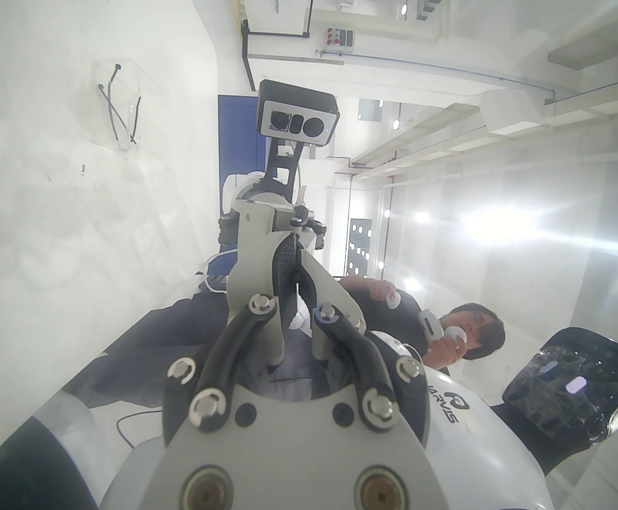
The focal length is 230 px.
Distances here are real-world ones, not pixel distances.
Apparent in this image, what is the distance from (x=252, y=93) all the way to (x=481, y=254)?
19.123ft

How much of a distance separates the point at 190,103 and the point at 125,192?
0.313 m

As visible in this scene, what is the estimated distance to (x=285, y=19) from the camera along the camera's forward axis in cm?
337.4

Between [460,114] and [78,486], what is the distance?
23.590 feet

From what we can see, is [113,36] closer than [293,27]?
Yes

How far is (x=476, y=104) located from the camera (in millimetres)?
4383

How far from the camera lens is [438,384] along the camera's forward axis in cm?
36.7

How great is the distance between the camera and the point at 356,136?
6701 mm

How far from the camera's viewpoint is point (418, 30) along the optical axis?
3.655 m

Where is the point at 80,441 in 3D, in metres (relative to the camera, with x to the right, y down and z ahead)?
(-0.600, 0.509, 0.563)

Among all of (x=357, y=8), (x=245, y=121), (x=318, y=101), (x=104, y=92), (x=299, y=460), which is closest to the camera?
(x=299, y=460)

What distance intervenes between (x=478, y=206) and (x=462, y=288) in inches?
72.71

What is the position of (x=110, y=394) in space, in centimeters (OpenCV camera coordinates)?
(-62.4, 45.9, 71.4)

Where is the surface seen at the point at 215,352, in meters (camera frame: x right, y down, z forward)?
(-0.027, 0.031, 0.072)

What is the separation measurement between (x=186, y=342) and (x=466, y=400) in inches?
36.16

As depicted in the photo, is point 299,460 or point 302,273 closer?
point 299,460

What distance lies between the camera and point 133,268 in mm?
326

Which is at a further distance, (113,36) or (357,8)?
(357,8)

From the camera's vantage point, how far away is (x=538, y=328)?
12.284 ft

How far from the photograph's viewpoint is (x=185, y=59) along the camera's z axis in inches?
17.47

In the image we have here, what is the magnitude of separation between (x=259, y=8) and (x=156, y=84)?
4389mm

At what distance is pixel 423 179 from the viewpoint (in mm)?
6300

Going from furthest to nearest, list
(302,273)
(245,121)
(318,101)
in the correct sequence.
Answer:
1. (245,121)
2. (318,101)
3. (302,273)
